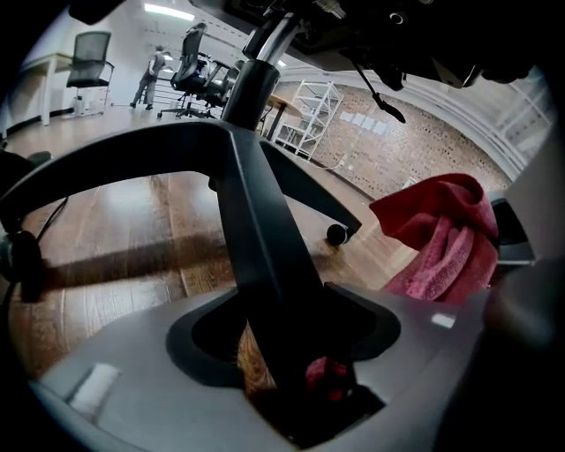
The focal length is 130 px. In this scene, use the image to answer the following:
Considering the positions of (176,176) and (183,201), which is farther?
(176,176)

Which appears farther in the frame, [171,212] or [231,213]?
[171,212]

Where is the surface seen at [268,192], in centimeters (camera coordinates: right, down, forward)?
(-1.3, -2.8, 11.6)

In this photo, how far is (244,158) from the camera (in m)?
0.123

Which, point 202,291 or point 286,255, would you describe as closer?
point 286,255

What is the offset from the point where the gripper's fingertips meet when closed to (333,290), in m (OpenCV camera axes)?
(0.031, -0.001, -0.015)

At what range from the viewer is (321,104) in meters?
2.520

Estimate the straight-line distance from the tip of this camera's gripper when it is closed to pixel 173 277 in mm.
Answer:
147

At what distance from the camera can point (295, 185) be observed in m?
0.215

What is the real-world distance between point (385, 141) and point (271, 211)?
346.0 cm

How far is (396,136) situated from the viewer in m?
1.992

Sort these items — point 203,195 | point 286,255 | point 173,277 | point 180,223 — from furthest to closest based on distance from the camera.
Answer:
point 203,195, point 180,223, point 173,277, point 286,255

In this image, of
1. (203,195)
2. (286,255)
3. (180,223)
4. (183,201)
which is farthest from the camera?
(203,195)

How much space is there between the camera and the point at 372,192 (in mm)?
2524

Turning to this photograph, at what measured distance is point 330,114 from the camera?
2791 millimetres

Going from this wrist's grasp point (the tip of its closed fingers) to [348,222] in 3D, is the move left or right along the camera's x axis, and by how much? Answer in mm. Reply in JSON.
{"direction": "right", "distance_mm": 147}

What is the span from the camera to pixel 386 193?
2.338m

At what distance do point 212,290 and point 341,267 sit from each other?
27.5cm

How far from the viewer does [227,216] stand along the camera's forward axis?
11.9 centimetres

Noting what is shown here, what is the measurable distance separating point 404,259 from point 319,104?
364.8cm

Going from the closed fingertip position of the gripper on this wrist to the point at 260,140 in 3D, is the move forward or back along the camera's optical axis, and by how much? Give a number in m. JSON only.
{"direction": "forward", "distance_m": 0.049}

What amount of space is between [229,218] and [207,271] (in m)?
0.101

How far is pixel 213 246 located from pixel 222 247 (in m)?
0.014

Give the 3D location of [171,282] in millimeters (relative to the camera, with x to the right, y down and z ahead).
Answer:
(-136, 73, 127)

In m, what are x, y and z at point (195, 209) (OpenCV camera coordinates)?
(-0.175, -0.027, 0.239)

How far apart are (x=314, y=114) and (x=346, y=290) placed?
375.5 cm

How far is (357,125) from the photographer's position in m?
2.482
